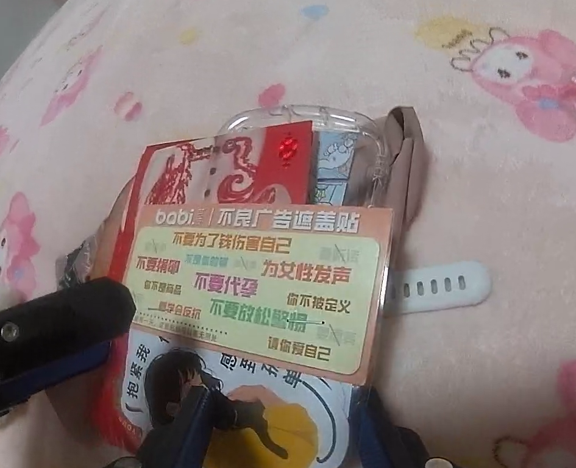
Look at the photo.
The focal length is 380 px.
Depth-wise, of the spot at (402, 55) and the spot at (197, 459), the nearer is the spot at (197, 459).
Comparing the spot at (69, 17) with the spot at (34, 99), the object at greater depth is the spot at (69, 17).
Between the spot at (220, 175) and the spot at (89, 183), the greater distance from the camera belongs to the spot at (89, 183).
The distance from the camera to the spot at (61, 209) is 20.9 centimeters.
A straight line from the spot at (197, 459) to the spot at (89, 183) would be 18.5 centimeters long.
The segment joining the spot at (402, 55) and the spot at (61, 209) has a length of 21.8 centimeters.
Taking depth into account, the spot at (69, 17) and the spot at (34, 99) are 26.8 centimeters apart.
